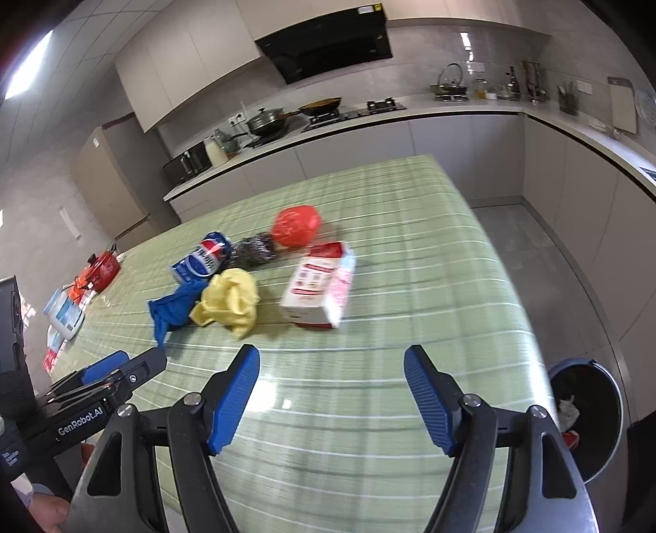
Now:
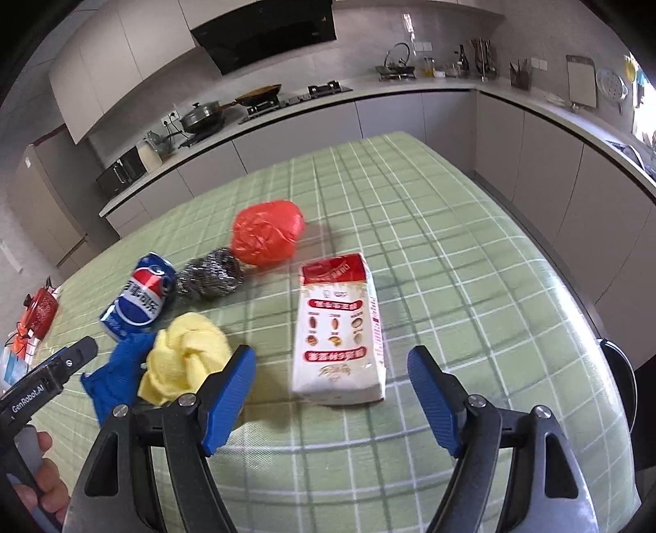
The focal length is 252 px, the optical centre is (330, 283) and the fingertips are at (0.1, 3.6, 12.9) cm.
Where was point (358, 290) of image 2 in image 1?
[337, 262]
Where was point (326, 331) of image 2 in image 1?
[309, 280]
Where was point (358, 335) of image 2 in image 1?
[326, 284]
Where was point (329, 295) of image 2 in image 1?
[318, 263]
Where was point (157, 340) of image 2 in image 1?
[211, 280]
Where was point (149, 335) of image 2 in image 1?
[206, 281]
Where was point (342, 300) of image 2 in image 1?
[326, 266]
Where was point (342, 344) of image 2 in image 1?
[316, 288]
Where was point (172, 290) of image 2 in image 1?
[228, 257]
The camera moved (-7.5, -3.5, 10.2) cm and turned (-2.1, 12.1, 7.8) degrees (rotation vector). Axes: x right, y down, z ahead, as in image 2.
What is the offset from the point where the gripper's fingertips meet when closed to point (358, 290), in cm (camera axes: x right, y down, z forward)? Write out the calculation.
In image 1: (337, 262)
Lens distortion: small
Corrected for the turn = (337, 262) rotated by (2.1, -12.1, -7.8) degrees = (280, 255)
Parallax in x = 280 − 358 = -78 px
Pixels from centre = 280 − 330 = -50 px
Depth = (focal length × move right − pixels from centre × move ahead) ÷ parallax = (252 × (-7.5) − (-50) × 10.2) ÷ (-78) = (-1890 − (-510)) ÷ (-78) = -1380 ÷ (-78) = 17.7 cm
Right of the camera = (x − centre x) × depth ÷ focal length = (358 − 330) × 17.7 ÷ 252 = 2.0 cm
Down from the camera = (y − centre y) × depth ÷ focal length = (290 − 283) × 17.7 ÷ 252 = 0.5 cm
Offset = (right, down, depth) − fingertips = (2.0, 0.5, 17.7) − (0.1, 3.6, 12.9) = (1.9, -3.1, 4.8) cm
Is that point where the fingertips would close? no
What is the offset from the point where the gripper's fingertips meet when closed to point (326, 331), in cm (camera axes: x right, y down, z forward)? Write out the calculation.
In image 1: (309, 280)
Lens distortion: small
Corrected for the turn = (309, 280) rotated by (2.1, -12.1, -7.8) degrees = (253, 277)
Parallax in x = 253 − 326 = -73 px
Pixels from centre = 253 − 330 = -77 px
Depth = (focal length × move right − pixels from centre × move ahead) ÷ parallax = (252 × (-7.5) − (-77) × 10.2) ÷ (-73) = (-1890 − (-785.4)) ÷ (-73) = -1104.6 ÷ (-73) = 15.1 cm
Right of the camera = (x − centre x) × depth ÷ focal length = (326 − 330) × 15.1 ÷ 252 = -0.2 cm
Down from the camera = (y − centre y) × depth ÷ focal length = (331 − 283) × 15.1 ÷ 252 = 2.9 cm
Offset = (right, down, depth) − fingertips = (-0.2, 2.9, 15.1) − (0.1, 3.6, 12.9) = (-0.3, -0.7, 2.2) cm
Is that point where the fingertips would close? no
